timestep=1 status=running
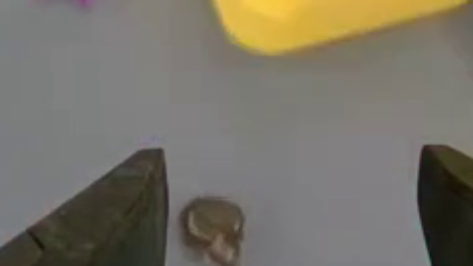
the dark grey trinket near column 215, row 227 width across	2.0 cm
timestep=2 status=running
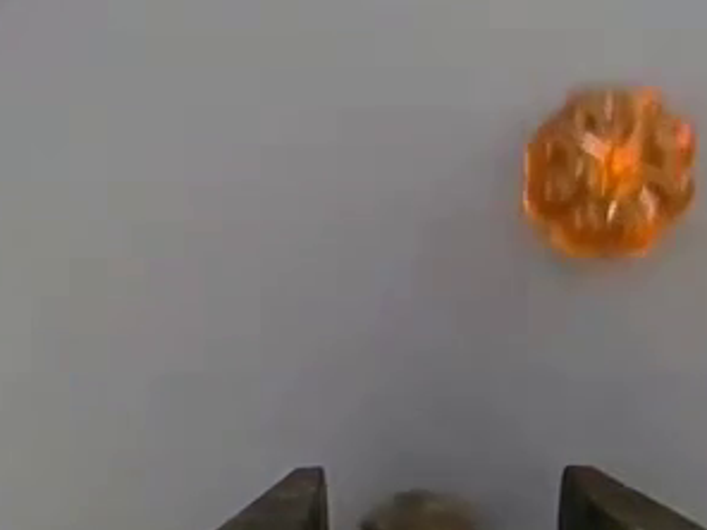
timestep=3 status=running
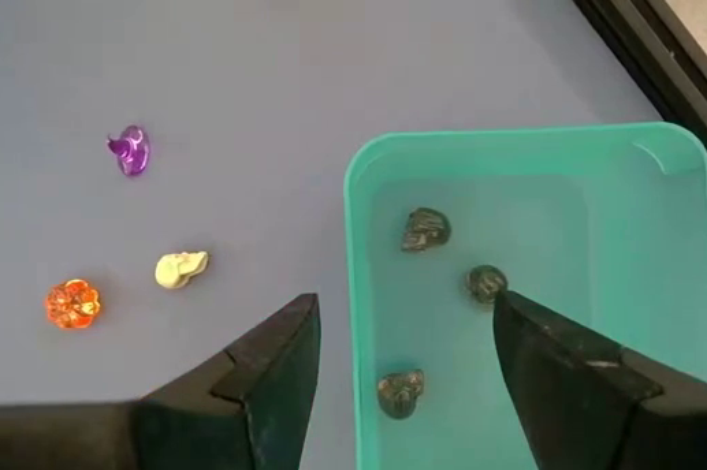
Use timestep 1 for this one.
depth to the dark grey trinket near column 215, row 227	20.9 cm
